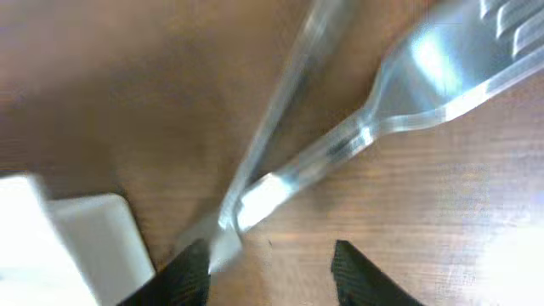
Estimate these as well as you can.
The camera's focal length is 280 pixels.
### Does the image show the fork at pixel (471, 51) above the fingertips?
Yes.

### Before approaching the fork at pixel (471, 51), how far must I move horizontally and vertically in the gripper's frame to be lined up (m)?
Right by 0.058 m, up by 0.065 m.

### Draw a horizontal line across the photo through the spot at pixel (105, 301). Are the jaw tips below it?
No.

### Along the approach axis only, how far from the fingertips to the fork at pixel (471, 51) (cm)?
1.2 cm.

